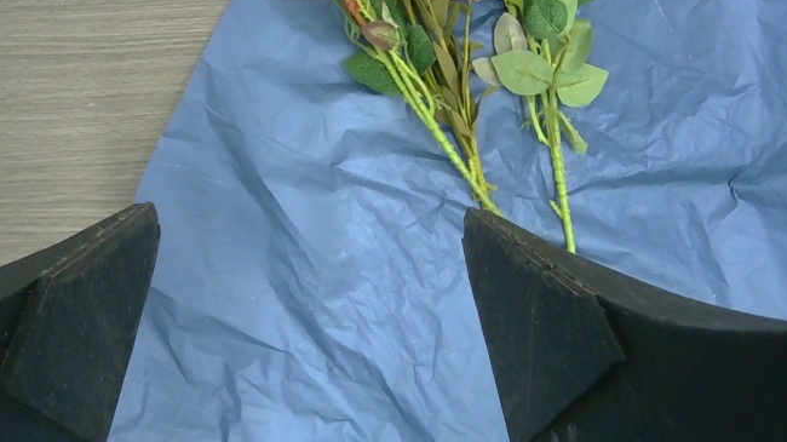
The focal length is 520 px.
Figure out the distance from the fingertips to the blue paper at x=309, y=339. Measure in inches.
Around 8.4 in

